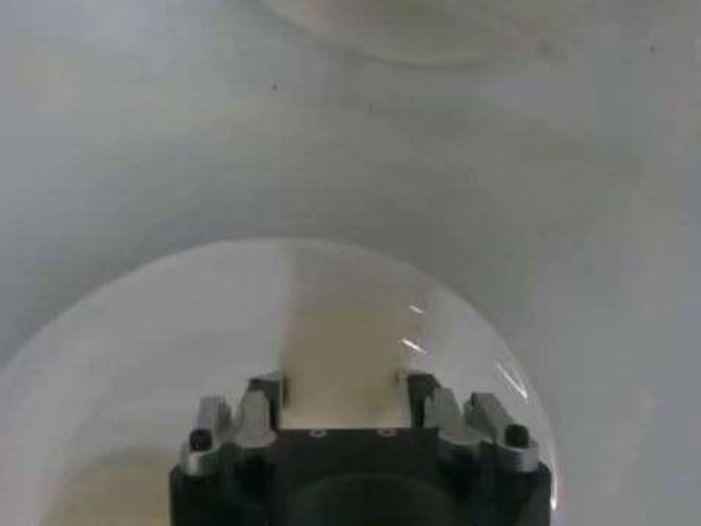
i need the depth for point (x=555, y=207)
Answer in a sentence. In camera coordinates, point (x=555, y=207) has a depth of 29.0 centimeters.
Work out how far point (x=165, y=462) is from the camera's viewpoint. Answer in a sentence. In this image, the depth of point (x=165, y=462) is roughly 23.6 centimeters.
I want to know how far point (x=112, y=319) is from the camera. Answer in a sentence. From the lens, point (x=112, y=319) is about 22.3 centimeters away.
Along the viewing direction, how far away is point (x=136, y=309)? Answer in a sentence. The range from the camera to point (x=136, y=309) is 22.5 centimeters.
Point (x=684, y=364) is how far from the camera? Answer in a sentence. The camera's distance to point (x=684, y=364) comes out to 31.9 centimeters.
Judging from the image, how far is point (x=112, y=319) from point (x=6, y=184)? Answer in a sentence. The 3D distance between point (x=112, y=319) and point (x=6, y=184) comes to 8.1 centimeters.
